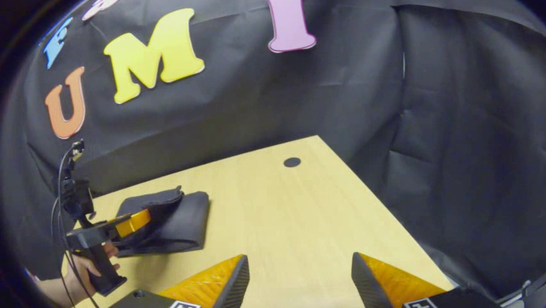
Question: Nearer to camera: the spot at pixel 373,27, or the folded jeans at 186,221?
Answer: folded jeans at 186,221

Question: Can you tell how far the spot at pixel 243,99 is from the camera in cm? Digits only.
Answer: 68.2

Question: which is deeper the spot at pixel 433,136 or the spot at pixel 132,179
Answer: spot at pixel 132,179

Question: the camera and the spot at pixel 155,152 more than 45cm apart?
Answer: Yes

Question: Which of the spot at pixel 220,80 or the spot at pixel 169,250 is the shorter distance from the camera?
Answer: spot at pixel 169,250

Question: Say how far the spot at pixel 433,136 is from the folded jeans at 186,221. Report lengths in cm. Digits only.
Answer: 89.2

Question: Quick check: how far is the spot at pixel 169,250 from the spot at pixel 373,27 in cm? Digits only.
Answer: 101.4

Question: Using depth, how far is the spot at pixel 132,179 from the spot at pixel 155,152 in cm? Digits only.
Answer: 21.4

